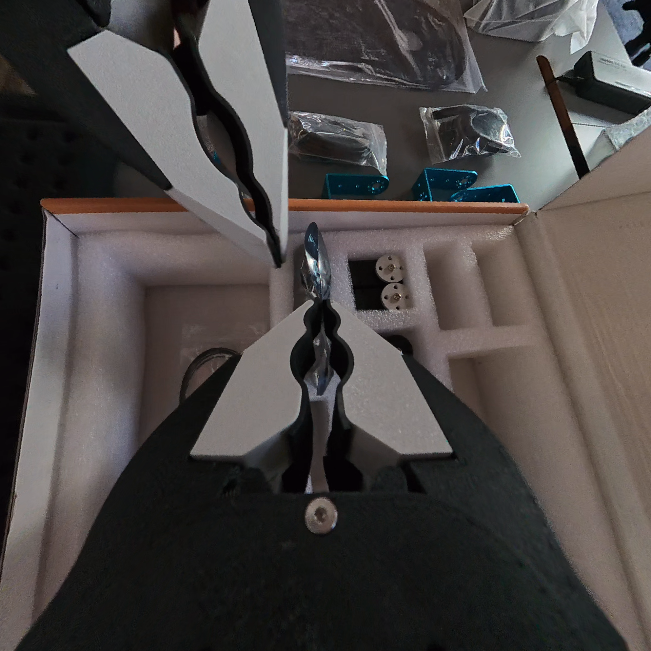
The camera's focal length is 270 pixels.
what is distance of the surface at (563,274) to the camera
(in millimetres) 179
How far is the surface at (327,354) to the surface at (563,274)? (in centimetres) 16.7
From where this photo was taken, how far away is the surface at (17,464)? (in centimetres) 10.8
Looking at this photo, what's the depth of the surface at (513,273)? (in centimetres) 18.8
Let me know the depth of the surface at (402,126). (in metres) 0.304
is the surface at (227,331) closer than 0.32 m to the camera Yes.
